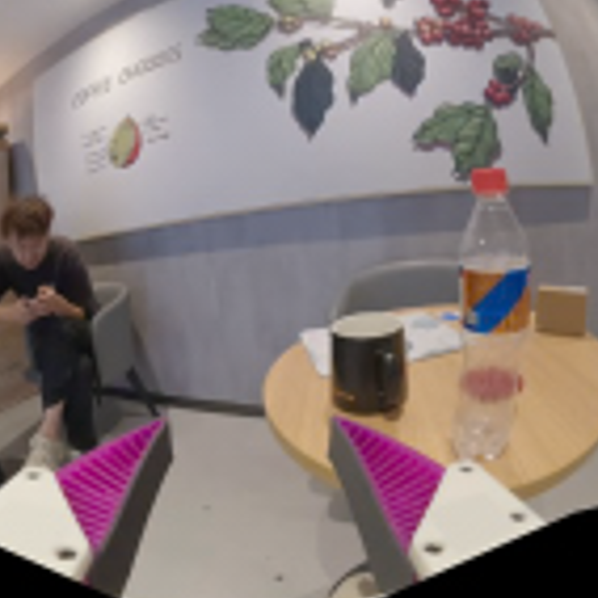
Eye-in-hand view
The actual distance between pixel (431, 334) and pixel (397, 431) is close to 27.5 cm.
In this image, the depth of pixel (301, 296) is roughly 162.3 cm.
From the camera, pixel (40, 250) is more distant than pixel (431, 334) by 57.3 cm.
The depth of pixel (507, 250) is 23.1 cm.
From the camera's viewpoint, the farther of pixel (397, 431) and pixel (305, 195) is pixel (305, 195).
